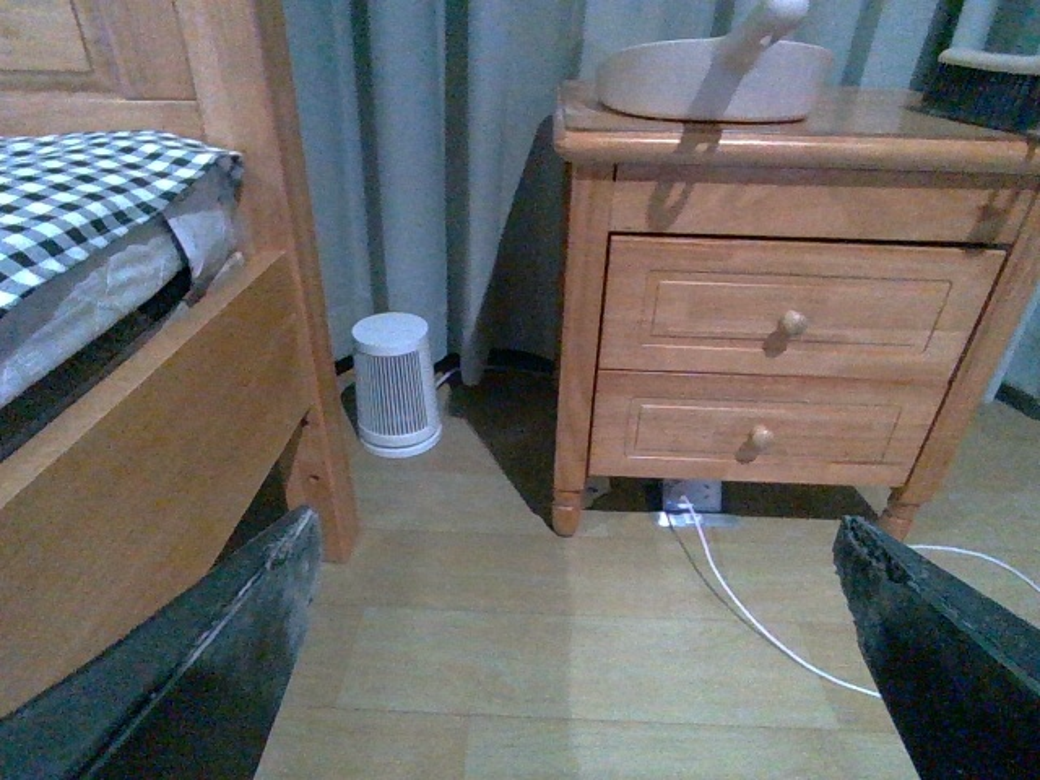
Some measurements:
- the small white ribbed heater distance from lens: 37 inches.
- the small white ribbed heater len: 8 inches.
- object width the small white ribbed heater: 4 inches.
